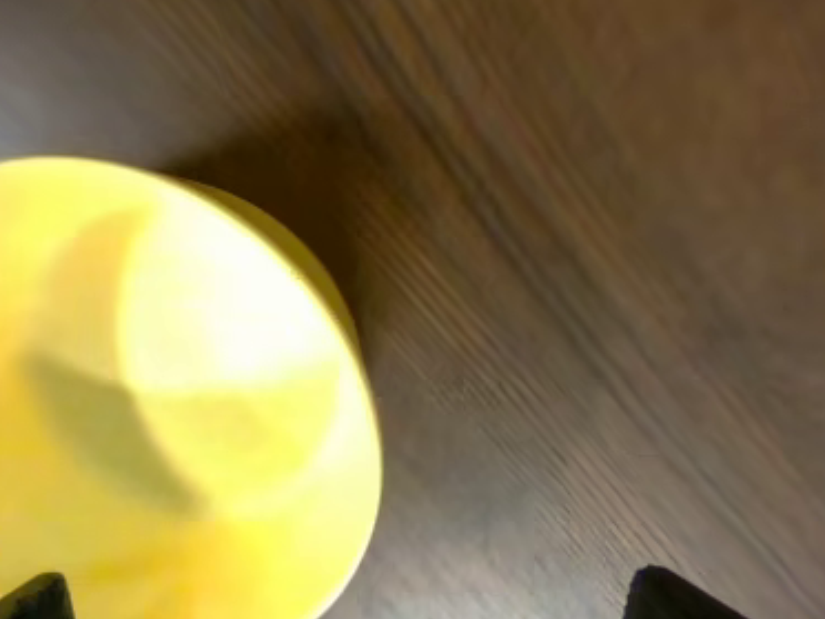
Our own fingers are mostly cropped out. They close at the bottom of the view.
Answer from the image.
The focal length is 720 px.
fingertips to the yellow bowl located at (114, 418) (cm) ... 13.2
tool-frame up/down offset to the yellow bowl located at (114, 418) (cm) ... down: 3.5
